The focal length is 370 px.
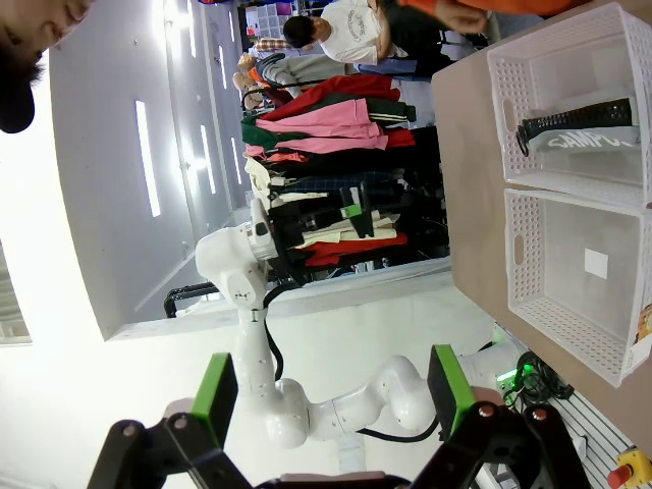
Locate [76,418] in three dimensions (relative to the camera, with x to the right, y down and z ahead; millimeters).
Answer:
(-1873, 1254, 2093)

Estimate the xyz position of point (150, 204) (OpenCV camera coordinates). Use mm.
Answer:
(-1589, -404, 3019)

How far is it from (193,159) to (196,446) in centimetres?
477.8

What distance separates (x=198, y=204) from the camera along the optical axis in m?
4.425

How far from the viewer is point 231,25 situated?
20.113 ft

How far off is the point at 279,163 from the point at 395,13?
1041 mm

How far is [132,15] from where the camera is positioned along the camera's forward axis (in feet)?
9.074

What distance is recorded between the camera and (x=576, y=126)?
0.327m

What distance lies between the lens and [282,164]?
1.930 meters

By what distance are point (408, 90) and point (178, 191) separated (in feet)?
8.541

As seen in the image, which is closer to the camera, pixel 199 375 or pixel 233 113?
pixel 199 375

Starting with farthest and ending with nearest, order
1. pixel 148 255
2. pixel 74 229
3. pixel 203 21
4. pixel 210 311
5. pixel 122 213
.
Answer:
pixel 203 21 > pixel 148 255 > pixel 122 213 > pixel 210 311 > pixel 74 229

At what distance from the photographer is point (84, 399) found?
2.056m

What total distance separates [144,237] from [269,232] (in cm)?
252.7

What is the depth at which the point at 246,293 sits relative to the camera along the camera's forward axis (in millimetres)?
730

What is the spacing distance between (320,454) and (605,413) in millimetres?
2072

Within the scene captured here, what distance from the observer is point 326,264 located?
2149mm

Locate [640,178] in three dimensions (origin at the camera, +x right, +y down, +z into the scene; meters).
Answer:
(0.373, -0.085, 0.324)

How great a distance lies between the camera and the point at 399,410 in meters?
0.876

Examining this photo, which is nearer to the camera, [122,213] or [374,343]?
[374,343]

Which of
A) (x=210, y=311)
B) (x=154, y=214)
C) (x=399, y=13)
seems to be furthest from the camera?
(x=154, y=214)

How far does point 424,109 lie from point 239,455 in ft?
9.299
